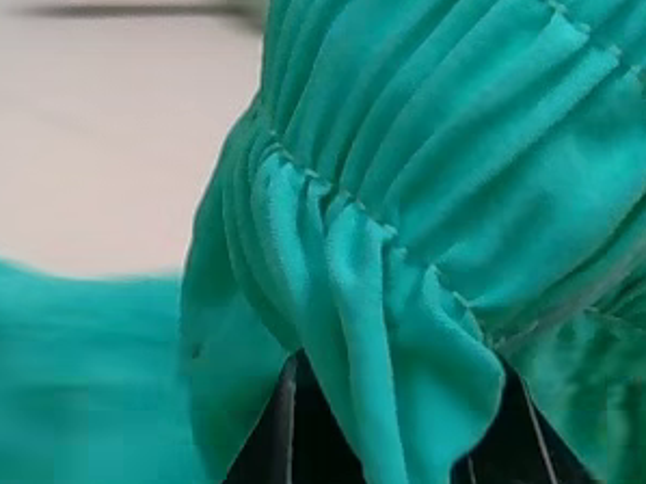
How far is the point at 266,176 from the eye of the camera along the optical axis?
0.079 metres

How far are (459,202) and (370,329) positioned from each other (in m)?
0.014

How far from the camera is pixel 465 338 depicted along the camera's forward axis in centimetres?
6.6

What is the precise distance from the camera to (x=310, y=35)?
0.265 feet

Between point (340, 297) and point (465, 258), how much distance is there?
1.1cm

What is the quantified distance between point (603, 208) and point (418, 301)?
18 millimetres

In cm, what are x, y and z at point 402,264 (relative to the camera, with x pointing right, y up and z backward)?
(0.7, -0.2, -7.1)

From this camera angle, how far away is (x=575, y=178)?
0.070 m

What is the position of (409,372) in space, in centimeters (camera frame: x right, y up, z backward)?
(0.7, -1.0, -6.6)

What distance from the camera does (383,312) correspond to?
6.7cm

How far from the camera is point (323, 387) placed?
6.5 cm

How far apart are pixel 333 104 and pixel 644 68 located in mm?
27

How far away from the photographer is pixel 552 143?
0.232ft

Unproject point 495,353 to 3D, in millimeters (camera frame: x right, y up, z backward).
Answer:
(15, -10, -72)

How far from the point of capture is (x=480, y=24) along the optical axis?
0.071 meters

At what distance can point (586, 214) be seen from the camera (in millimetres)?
70
